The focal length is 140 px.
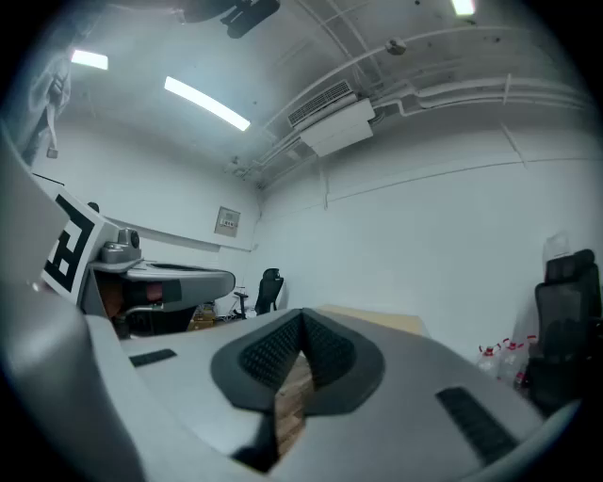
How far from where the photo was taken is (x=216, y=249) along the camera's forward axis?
7.008ft

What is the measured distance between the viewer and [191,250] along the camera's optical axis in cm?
185.9

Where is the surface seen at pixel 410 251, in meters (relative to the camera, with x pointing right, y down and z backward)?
(0.915, 0.121, -1.009)

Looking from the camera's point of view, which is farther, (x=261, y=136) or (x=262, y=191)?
(x=262, y=191)

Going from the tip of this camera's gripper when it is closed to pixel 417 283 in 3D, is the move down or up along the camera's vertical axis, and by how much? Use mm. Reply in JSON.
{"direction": "down", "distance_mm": 319}

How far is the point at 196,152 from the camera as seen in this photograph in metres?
1.832

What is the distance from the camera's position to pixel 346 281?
134.4cm

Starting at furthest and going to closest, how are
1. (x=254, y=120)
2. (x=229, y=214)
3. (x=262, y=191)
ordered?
(x=262, y=191) > (x=229, y=214) > (x=254, y=120)

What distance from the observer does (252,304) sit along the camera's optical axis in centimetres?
218.6

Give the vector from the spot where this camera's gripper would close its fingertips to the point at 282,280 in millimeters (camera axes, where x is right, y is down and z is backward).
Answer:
(-228, 499, -1669)

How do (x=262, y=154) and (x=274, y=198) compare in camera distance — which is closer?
(x=262, y=154)

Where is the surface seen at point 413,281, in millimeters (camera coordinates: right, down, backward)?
(908, 361, -942)

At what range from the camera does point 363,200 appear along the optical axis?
1.405 meters

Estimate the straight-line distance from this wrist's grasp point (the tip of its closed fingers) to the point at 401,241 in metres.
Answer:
1.310

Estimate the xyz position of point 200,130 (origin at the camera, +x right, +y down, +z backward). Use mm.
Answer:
(-1410, -1508, -1467)

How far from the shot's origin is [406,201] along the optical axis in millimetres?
1100

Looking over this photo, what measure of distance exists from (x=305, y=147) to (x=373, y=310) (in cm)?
236.2

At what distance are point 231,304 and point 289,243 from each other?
1469 mm

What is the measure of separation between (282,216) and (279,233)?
0.283 m

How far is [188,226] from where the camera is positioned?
1.816 meters

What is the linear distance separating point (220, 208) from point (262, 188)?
98.5cm

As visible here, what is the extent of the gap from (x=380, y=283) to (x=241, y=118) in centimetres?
215.7

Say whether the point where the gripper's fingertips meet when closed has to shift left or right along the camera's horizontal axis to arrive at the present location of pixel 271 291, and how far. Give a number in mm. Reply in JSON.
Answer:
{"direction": "left", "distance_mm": 338}

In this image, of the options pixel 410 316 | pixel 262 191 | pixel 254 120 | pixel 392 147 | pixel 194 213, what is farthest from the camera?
pixel 262 191

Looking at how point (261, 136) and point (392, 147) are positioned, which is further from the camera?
point (261, 136)

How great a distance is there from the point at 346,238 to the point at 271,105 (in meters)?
1.849

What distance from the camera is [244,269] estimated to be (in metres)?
2.418
